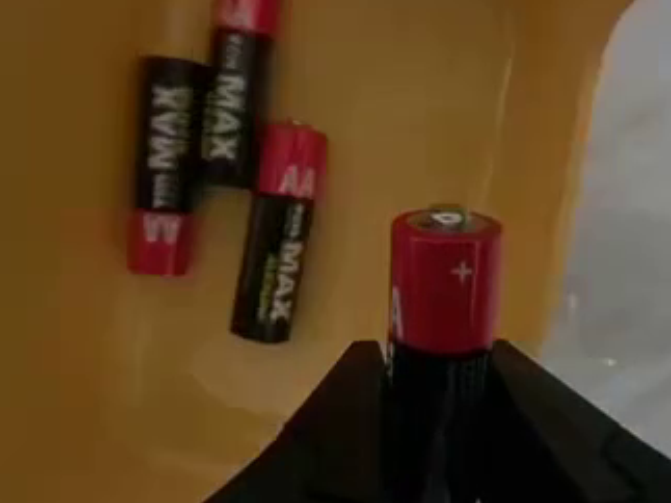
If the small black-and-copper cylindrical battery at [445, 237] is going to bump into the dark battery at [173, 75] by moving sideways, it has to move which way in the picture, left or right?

left

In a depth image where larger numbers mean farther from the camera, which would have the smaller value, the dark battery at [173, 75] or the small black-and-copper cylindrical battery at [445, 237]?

the small black-and-copper cylindrical battery

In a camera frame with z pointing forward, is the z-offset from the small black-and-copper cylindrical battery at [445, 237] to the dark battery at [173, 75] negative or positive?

positive

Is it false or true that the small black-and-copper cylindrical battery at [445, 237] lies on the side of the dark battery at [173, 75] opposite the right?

false

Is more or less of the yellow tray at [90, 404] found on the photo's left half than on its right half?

more

